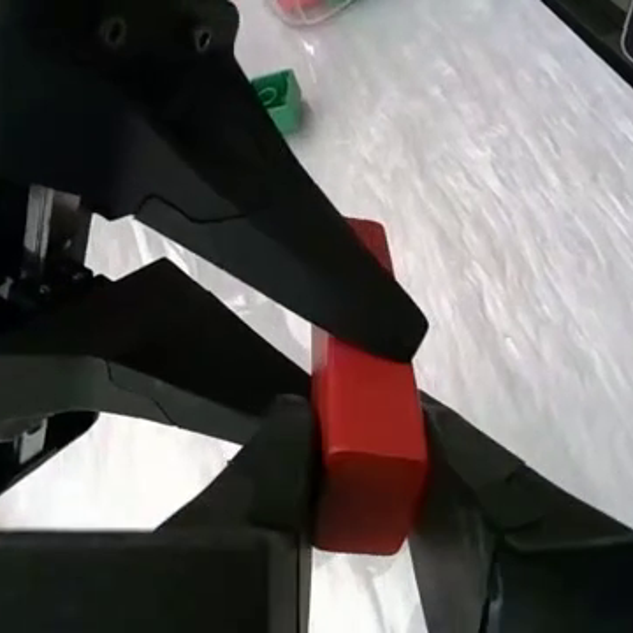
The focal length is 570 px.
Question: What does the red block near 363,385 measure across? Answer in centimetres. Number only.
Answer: 1.5

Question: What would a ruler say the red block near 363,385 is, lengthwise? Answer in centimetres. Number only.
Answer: 3.1

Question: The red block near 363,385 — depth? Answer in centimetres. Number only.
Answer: 8.9

